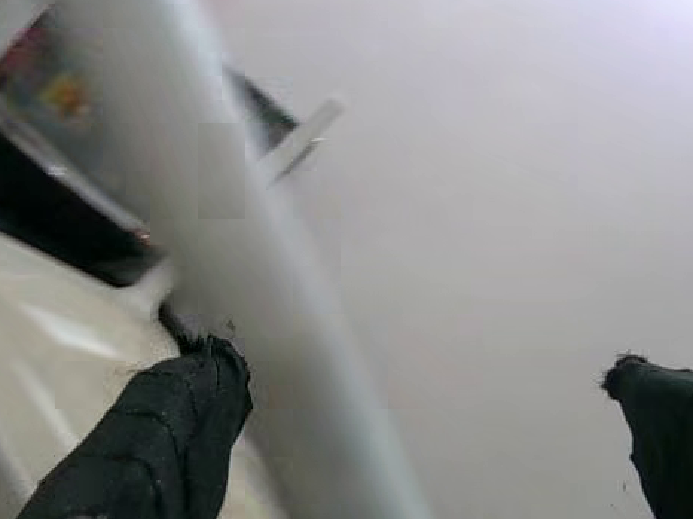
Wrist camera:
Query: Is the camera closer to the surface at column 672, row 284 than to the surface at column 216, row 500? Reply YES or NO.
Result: NO.
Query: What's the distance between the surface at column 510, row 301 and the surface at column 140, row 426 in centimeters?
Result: That's roughly 78 cm.
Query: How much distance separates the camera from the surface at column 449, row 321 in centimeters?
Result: That's 82 cm.
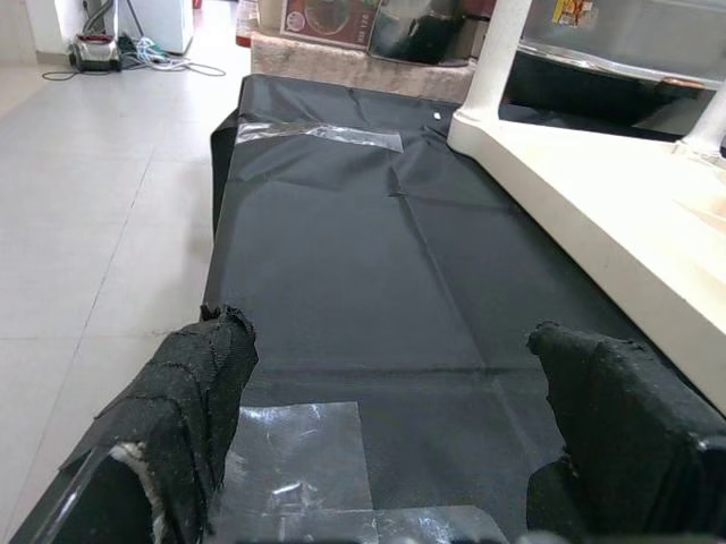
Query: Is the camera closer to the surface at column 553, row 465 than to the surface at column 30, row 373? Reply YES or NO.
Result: YES.
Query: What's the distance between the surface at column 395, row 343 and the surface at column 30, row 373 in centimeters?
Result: That's roughly 103 cm.
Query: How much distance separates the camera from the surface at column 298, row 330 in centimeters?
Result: That's 25 cm.
